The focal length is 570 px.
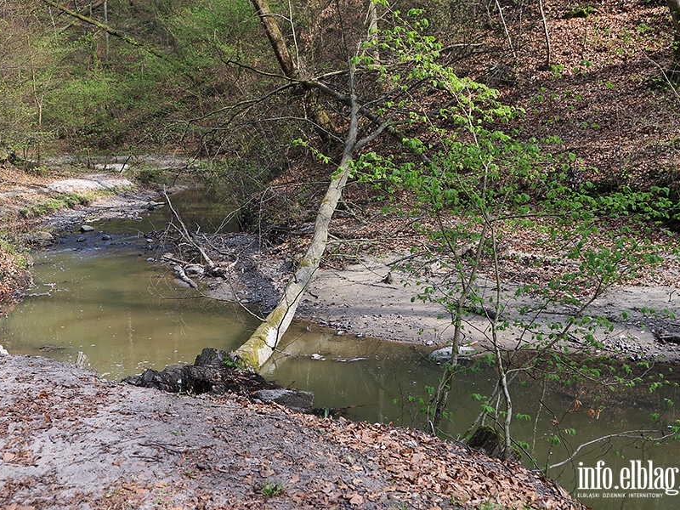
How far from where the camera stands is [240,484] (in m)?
4.18

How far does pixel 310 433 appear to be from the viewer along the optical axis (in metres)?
5.24

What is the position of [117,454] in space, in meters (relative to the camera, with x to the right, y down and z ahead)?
(-1.77, 1.58, 4.52)

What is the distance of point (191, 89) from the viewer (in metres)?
19.7

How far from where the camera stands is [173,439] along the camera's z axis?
4.82 m

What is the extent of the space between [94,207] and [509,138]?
63.7 ft

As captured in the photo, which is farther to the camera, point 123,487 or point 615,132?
point 615,132

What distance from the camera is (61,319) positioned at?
10813mm

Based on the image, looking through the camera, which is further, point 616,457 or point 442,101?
point 442,101

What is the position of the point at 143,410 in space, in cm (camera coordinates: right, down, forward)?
(-190, 150, 550)

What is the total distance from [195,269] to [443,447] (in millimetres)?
9384

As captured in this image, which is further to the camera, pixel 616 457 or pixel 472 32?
pixel 472 32

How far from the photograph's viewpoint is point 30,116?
20335 millimetres

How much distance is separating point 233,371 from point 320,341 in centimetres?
258

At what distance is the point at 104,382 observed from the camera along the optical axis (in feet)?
21.1

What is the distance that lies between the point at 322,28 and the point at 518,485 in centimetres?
1563

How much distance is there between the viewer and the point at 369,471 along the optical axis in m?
4.59

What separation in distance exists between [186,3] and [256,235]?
1959 centimetres

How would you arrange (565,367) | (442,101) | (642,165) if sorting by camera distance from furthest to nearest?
1. (442,101)
2. (642,165)
3. (565,367)

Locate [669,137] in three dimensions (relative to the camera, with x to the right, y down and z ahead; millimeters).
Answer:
(8304, -2969, 14605)

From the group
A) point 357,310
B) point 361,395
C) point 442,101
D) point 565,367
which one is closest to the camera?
point 565,367

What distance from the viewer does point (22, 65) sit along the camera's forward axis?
2030 cm

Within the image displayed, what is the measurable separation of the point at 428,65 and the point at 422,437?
371 centimetres
